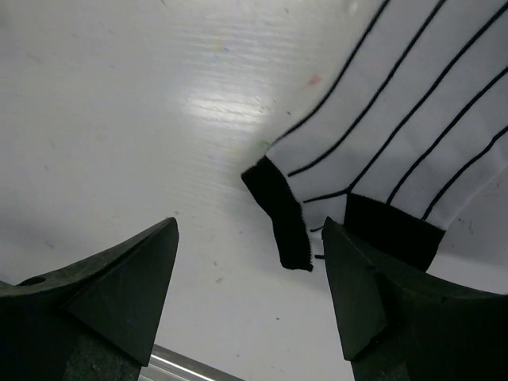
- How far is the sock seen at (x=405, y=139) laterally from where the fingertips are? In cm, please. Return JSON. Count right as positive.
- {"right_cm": 6.8}
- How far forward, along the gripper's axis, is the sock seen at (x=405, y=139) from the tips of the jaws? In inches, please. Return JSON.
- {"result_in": 0.9}
